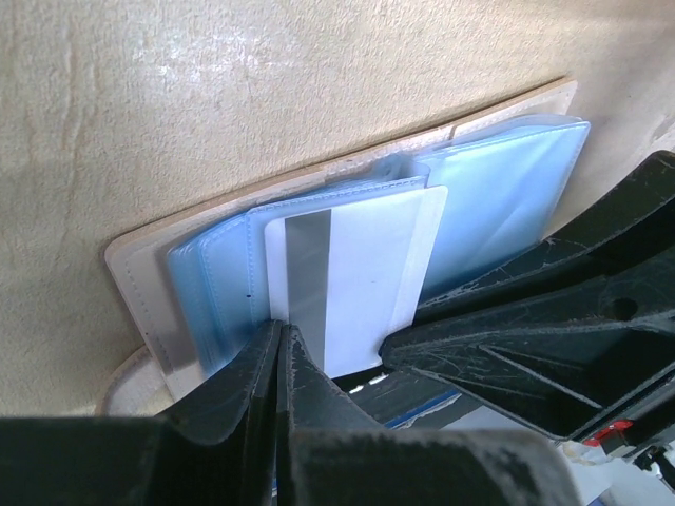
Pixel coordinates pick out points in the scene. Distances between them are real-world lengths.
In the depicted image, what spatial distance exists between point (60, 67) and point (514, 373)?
0.170m

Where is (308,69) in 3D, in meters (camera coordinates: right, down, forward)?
(-0.007, -0.041, 0.102)

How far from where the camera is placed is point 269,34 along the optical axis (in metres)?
0.092

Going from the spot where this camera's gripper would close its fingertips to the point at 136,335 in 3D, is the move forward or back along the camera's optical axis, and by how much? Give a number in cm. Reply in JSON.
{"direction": "back", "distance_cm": 2.4}

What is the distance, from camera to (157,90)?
0.282ft

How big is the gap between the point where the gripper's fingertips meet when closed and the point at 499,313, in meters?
0.077

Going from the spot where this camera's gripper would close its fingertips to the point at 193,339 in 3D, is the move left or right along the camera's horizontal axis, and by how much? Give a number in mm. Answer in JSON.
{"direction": "left", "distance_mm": 23}

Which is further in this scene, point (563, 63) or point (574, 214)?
point (574, 214)

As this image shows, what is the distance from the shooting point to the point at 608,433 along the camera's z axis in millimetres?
178

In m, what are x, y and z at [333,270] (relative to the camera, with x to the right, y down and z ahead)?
(-0.001, 0.005, 0.140)

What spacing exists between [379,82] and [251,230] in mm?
50

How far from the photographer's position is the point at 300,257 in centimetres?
13.1

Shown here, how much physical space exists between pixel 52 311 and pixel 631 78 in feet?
0.714

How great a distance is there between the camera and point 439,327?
0.552 feet

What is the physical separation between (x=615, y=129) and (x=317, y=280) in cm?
15.7

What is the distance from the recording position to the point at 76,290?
103 millimetres

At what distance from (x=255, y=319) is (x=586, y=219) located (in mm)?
127

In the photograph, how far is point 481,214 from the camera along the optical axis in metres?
0.159

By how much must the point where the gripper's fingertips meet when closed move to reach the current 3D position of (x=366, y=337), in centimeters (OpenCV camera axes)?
(3.0, 0.6, 2.5)

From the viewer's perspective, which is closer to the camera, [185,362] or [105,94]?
[105,94]

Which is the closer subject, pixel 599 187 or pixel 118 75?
pixel 118 75

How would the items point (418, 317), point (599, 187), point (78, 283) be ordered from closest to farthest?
point (78, 283)
point (418, 317)
point (599, 187)

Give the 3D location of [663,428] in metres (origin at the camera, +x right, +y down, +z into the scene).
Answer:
(0.116, 0.063, 0.168)

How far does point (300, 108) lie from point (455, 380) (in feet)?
0.407

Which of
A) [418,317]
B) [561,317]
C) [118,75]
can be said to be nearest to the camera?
[118,75]

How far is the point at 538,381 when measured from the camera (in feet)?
0.578

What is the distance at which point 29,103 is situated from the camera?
2.95 inches
